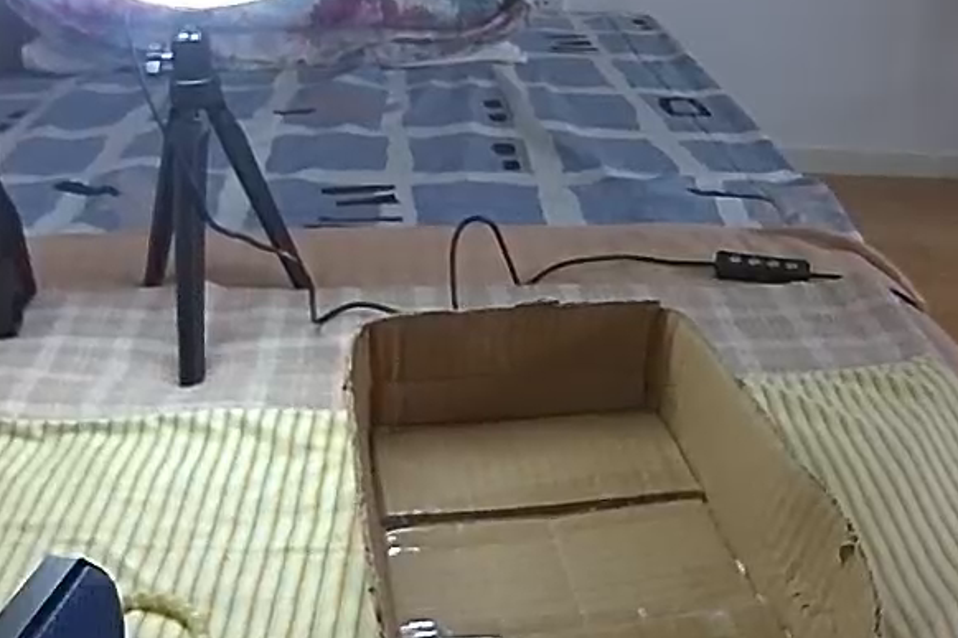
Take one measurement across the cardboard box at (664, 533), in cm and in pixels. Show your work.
Real size ≈ 19.6 cm
Opposite edges: (371, 582), (836, 505)
Size in pixels = sqrt((836 - 371)^2 + (582 - 505)^2) = 471 px
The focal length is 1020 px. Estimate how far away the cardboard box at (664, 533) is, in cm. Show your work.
Depth = focal length * real size / size in pixels = 1020 * 19.6 / 471 = 42.4 cm
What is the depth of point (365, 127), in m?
1.078
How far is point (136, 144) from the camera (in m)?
0.986
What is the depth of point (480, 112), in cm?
115.6
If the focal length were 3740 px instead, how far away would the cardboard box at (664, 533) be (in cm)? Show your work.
Depth = focal length * real size / size in pixels = 3740 * 19.6 / 471 = 155.6 cm
